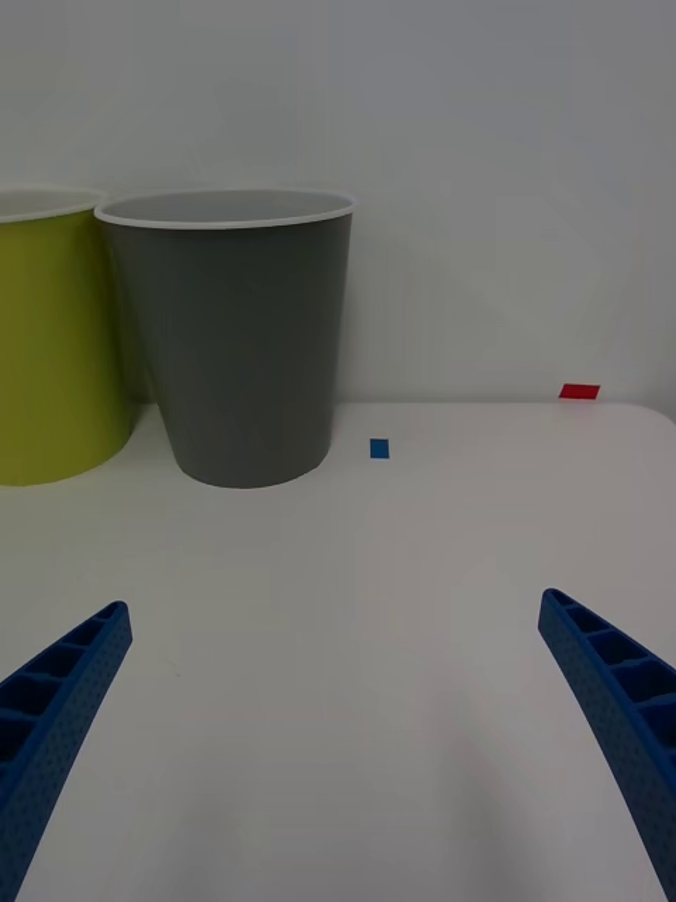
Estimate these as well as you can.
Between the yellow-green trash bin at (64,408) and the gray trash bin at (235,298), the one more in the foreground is the gray trash bin.
